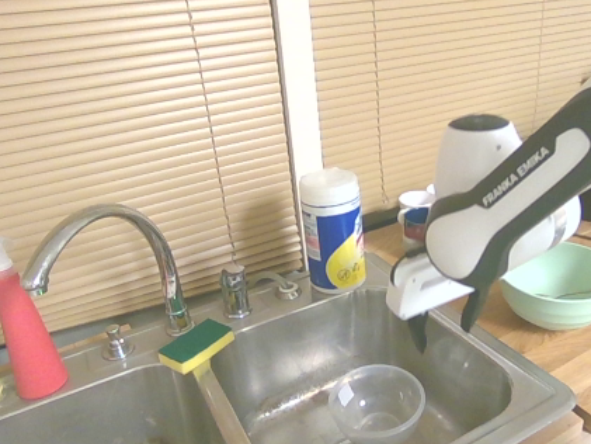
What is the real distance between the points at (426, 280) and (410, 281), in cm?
2.8
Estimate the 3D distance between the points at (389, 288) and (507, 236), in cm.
24.4
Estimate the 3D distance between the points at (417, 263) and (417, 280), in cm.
2.1
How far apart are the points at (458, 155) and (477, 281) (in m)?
0.153
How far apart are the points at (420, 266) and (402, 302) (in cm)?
5.2
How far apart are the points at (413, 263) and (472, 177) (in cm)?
13.7
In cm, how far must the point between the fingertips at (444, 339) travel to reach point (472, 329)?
4.5
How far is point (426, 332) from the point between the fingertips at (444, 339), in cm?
6.5
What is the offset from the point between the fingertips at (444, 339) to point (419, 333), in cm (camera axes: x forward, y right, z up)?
-5.1, -4.4, 1.9
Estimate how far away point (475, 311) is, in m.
0.807
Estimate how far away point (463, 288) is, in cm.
75.3
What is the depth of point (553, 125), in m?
0.452
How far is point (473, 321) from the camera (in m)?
0.819
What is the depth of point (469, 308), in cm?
81.6
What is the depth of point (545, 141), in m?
0.458
